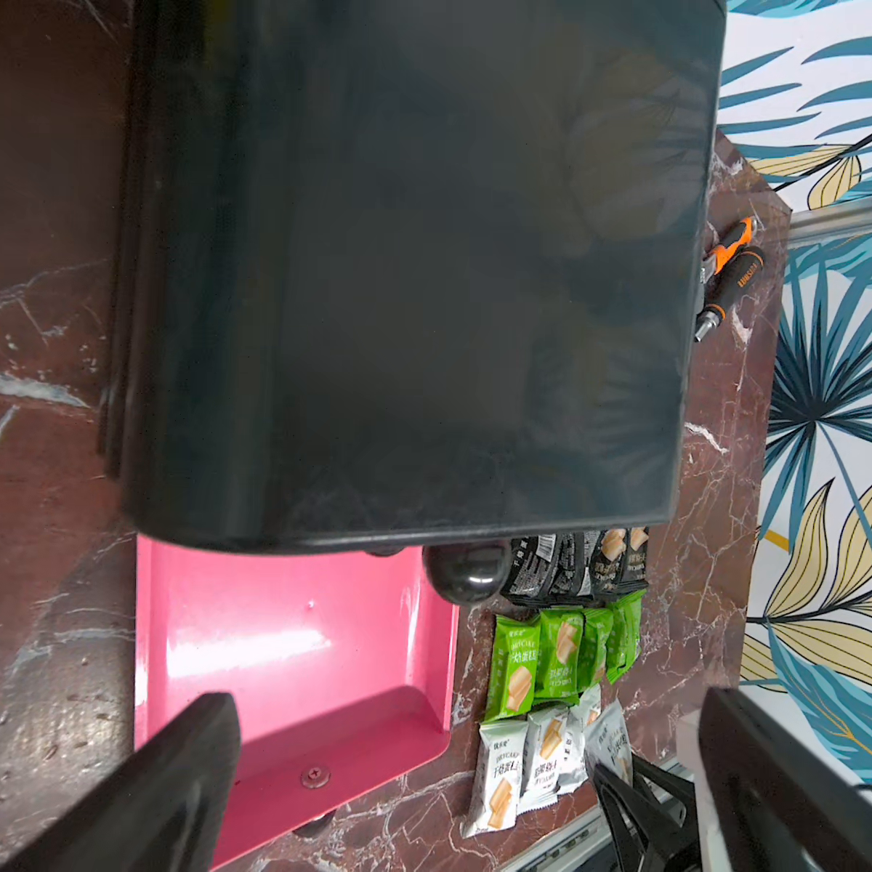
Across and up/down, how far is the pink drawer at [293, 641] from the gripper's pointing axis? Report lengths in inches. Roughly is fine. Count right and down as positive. (-4, 6)
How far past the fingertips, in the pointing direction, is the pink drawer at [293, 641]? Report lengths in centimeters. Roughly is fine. 14
